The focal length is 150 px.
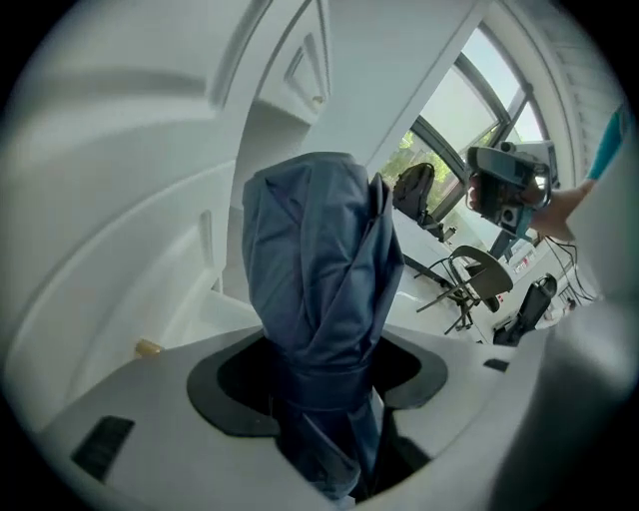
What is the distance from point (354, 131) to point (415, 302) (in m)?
1.453

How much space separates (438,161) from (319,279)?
1695mm

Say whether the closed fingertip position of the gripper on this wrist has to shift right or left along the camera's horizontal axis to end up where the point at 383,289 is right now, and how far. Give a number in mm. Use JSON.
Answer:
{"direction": "right", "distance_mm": 27}

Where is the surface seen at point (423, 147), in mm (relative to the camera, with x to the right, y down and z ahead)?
(915, -918, 985)

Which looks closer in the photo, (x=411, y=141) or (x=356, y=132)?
(x=356, y=132)

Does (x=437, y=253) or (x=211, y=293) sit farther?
(x=437, y=253)

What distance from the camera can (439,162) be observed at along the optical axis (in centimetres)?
103.5

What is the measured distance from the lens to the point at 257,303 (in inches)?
3.29

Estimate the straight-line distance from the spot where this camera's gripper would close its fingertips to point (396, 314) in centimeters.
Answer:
117.4

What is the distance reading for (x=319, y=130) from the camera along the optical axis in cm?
76.3

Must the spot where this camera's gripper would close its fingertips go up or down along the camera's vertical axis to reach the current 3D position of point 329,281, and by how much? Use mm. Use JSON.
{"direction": "up", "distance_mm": 39}

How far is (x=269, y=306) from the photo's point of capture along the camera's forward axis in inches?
3.15

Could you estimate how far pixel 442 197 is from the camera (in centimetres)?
123.7

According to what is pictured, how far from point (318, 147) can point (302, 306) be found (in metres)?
1.028

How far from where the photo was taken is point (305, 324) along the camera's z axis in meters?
0.074

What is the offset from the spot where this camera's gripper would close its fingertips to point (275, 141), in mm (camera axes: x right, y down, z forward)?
(-199, -554, 460)

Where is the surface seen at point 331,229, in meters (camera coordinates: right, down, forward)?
(0.007, -0.011, 0.069)

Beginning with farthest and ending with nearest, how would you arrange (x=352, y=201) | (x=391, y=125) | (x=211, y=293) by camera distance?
(x=391, y=125) → (x=211, y=293) → (x=352, y=201)

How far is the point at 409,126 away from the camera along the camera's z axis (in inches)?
27.02

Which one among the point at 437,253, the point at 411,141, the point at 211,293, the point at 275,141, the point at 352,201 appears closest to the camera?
the point at 352,201

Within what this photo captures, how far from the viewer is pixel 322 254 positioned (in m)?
0.070

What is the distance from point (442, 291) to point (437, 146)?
169.3 centimetres

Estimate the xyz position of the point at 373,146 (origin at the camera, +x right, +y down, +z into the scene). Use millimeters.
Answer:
(353, -677, 804)

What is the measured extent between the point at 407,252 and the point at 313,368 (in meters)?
1.570

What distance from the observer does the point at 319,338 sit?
0.071 metres

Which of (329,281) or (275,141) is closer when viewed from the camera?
(329,281)

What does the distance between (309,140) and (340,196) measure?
3.276ft
